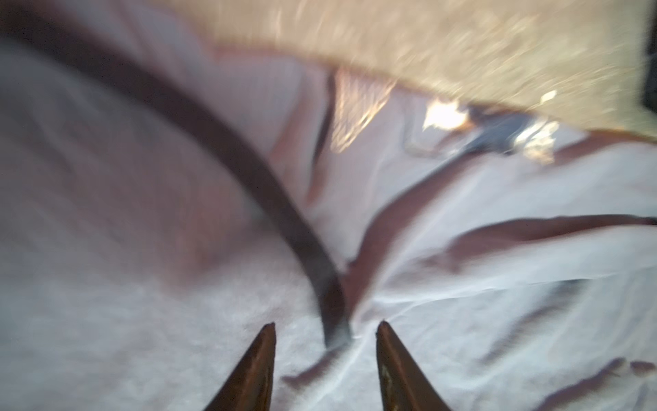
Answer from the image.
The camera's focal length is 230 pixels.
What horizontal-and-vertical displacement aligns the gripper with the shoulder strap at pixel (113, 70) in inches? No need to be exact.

Move 4 inches left and 4 inches up to align with the shoulder strap at pixel (113, 70).

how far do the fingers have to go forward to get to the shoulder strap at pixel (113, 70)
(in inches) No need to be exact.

3 inches more.

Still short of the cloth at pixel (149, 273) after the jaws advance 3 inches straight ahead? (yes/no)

No

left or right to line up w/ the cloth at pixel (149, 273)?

Pretty sure it's left.

